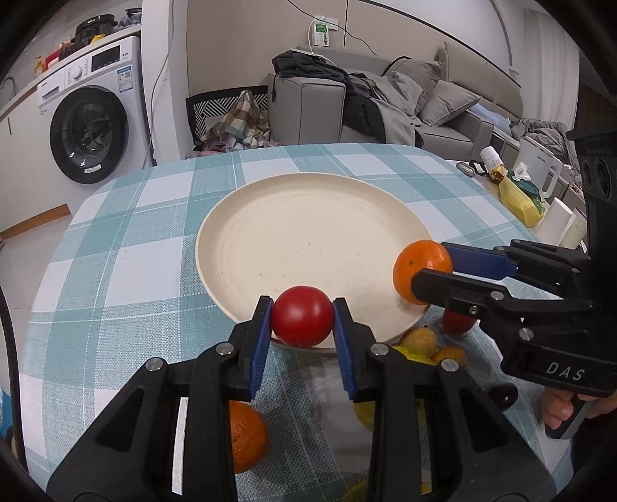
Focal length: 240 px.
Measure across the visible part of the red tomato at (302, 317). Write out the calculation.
Real size ≈ 3.0 cm
Opposite edges: (302, 285), (302, 348)
Size in the image = 348 − 285 = 63 px
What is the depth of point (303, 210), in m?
0.24
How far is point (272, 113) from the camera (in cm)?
122.5
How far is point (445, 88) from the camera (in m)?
1.05
